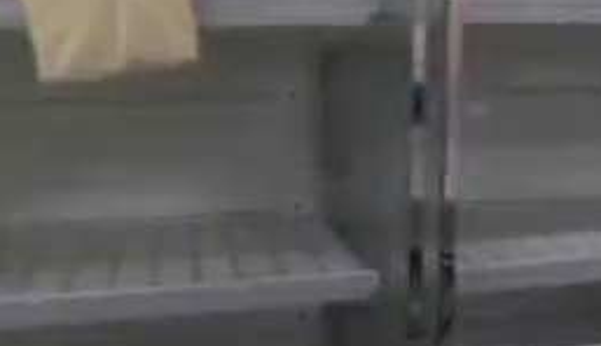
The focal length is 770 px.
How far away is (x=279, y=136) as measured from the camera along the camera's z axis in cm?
137.0

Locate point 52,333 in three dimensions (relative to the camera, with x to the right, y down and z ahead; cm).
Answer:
(-41.6, 27.1, 129.3)

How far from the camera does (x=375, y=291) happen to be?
1037 millimetres

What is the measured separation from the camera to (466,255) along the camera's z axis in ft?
3.668

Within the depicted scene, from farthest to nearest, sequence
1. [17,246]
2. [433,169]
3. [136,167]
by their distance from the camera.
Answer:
[136,167] > [17,246] > [433,169]

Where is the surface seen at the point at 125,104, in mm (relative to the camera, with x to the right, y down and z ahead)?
(-289, -110, 1321)

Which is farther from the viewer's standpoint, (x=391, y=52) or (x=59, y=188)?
(x=59, y=188)

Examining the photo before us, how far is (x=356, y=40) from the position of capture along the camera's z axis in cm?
114.3

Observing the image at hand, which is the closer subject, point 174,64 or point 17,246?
point 174,64

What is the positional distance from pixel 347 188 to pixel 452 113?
1.108ft

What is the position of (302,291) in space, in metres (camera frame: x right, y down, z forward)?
(0.004, 0.158, 1.020)

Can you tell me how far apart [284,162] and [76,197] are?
14.11 inches

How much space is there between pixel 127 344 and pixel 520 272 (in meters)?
0.675

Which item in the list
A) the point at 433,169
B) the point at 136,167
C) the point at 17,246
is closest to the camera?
the point at 433,169

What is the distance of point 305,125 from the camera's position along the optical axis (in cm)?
137.5

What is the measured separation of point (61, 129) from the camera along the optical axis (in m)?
1.308

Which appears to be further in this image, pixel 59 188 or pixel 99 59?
pixel 59 188

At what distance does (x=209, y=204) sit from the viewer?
1.365 metres

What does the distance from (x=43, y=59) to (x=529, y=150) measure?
0.904 metres

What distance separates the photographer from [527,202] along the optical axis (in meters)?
1.457

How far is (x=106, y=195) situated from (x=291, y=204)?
1.043 feet

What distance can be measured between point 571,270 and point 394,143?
0.338 m

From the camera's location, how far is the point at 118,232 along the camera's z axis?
1272mm
